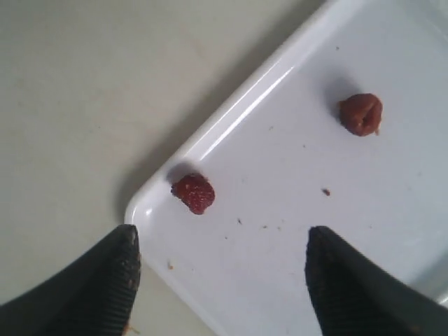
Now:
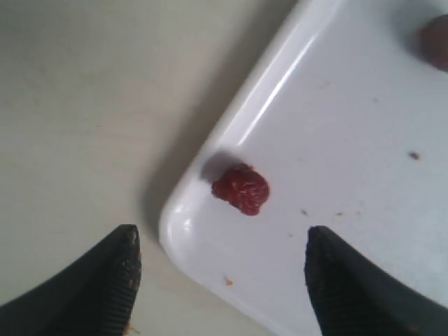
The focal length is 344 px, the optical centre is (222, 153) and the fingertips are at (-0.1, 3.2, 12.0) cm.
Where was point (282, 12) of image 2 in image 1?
[249, 70]
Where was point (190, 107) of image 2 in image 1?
[170, 125]
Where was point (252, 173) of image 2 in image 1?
[204, 182]
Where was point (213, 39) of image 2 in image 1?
[197, 80]
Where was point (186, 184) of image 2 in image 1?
[153, 182]
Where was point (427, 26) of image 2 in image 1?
[346, 100]
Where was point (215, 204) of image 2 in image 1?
[172, 200]
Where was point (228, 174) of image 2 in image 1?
[185, 178]
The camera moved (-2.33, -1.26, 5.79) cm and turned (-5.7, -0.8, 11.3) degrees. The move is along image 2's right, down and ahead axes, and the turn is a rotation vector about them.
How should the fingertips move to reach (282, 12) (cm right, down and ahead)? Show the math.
In image 1: (249, 70)
Lens distortion: small
Corrected for the turn = (249, 70) rotated by (5.7, 0.8, -11.3) degrees = (234, 29)
Shift in x = 234 - 282 = -48 px
Pixels from centre = 234 - 222 = 12 px
Depth = (focal length · move right - pixels from centre · move ahead) / shift = (344 · (-2.33) - 12 · 5.79) / (-48) = (-801.52 - 69.48) / (-48) = -871 / (-48) = 18.1 cm
Right of the camera = (x - centre x) · depth / focal length = (282 - 222) · 18.1 / 344 = 3.2 cm
Down from the camera = (y - centre y) · depth / focal length = (12 - 153) · 18.1 / 344 = -7.4 cm
Offset = (right, down, depth) - fingertips = (3.2, -7.4, 18.1) - (-0.1, 3.2, 12.0) = (3.3, -10.6, 6.1) cm
Is that point where the fingertips would close? no
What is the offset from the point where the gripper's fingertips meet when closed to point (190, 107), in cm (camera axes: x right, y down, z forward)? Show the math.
In image 1: (170, 125)
Lens distortion: small
Corrected for the turn = (170, 125) rotated by (5.7, 0.8, -11.3) degrees = (166, 101)
Shift in x = 166 - 190 = -24 px
Pixels from centre = 166 - 222 = -56 px
Depth = (focal length · move right - pixels from centre · move ahead) / shift = (344 · (-2.33) - (-56) · 5.79) / (-24) = (-801.52 - (-324.24)) / (-24) = -477.28 / (-24) = 19.9 cm
Right of the camera = (x - centre x) · depth / focal length = (190 - 222) · 19.9 / 344 = -1.9 cm
Down from the camera = (y - centre y) · depth / focal length = (107 - 153) · 19.9 / 344 = -2.7 cm
Offset = (right, down, depth) - fingertips = (-1.9, -2.7, 19.9) - (-0.1, 3.2, 12.0) = (-1.8, -5.9, 7.9) cm
Is that point where the fingertips would close? no
